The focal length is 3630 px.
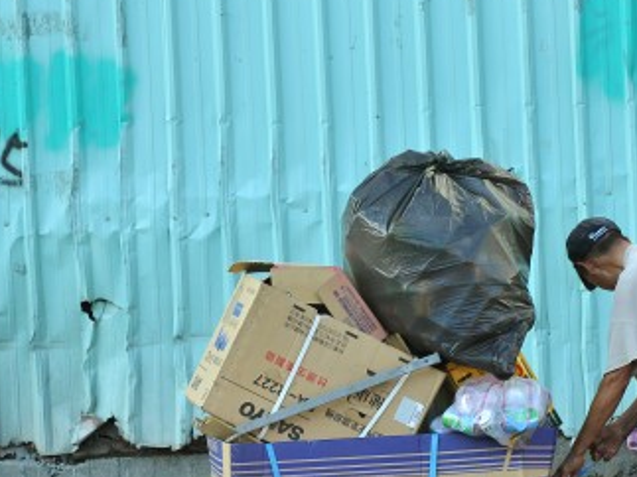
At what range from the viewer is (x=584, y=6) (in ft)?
61.2

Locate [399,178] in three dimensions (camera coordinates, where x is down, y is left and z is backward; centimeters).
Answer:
(-23, -30, -1365)

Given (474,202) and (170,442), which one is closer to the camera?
(474,202)

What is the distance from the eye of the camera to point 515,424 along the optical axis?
42.6ft

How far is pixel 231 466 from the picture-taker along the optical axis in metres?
13.0

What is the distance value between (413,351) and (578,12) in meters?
5.38

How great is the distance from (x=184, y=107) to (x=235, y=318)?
17.1ft

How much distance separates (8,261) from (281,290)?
17.3 feet

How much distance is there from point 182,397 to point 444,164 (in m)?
5.14

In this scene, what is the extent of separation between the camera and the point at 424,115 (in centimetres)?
1852

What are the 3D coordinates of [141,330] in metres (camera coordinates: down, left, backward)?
(0.47, 0.91, -18.54)

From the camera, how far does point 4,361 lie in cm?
1851

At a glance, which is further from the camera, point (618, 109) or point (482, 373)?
point (618, 109)

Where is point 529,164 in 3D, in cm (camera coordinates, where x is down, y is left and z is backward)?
(-38, -108, -1859)

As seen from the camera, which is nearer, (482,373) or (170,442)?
(482,373)

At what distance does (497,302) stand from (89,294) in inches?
214

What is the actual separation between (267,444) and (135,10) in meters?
5.77

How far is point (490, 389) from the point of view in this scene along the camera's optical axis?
43.2 feet

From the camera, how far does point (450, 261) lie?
13.3m

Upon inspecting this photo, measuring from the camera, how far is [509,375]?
1336cm

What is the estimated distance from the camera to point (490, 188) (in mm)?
13620
